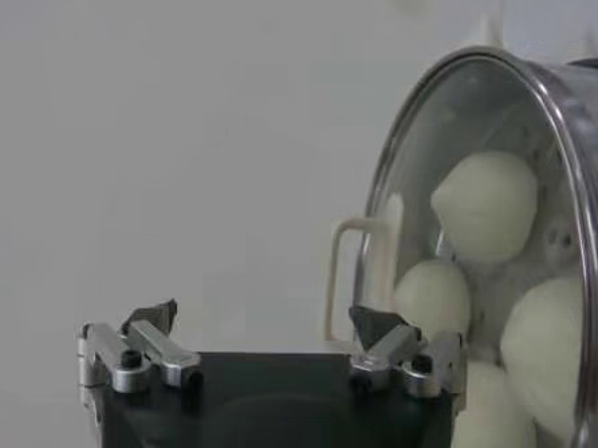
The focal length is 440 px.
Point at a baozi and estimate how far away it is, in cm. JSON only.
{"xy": [487, 203], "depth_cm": 29.0}
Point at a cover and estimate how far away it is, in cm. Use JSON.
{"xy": [413, 142], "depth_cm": 36.1}
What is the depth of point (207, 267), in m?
0.59
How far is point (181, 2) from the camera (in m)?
0.57
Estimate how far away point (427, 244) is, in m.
0.39
